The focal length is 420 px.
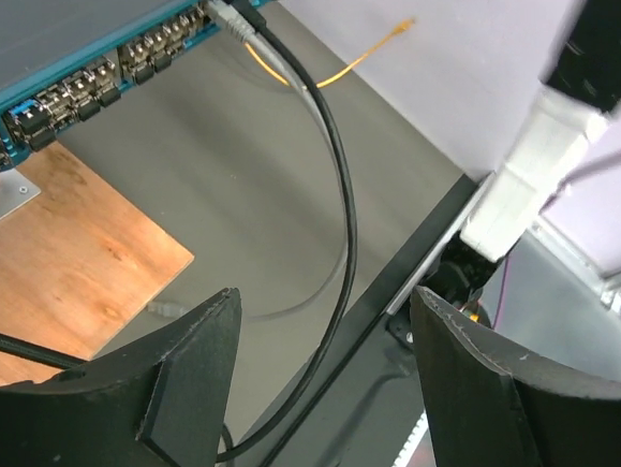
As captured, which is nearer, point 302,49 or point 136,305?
point 136,305

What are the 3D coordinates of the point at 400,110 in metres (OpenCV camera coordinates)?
(0.167, -0.229, 0.778)

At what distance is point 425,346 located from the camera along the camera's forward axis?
4.90 inches

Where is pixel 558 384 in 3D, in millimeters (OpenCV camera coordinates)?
(40, 24, 65)

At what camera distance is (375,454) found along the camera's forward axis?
0.48 meters

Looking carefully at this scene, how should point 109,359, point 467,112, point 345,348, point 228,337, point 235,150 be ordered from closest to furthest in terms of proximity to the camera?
point 109,359
point 228,337
point 345,348
point 235,150
point 467,112

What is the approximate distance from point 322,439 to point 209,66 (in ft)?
1.83

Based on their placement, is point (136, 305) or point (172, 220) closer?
point (136, 305)

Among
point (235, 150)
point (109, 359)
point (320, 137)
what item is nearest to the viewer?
point (109, 359)

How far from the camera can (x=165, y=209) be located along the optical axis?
53.0cm

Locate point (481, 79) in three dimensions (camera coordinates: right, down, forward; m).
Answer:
(0.288, -0.258, 0.700)

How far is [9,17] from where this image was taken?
20.4cm

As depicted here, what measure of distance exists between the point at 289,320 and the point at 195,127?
11.94 inches

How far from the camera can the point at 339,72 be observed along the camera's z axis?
765 mm

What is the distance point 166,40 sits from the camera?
246 mm

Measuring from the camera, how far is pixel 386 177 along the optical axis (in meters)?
0.69

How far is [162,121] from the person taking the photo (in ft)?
1.92

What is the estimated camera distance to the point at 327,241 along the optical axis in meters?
0.59

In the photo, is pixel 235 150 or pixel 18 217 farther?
pixel 235 150

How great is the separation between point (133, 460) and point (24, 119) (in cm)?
18.5

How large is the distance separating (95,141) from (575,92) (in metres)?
0.53

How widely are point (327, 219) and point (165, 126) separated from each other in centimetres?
26.0

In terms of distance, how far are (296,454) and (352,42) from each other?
0.71 meters
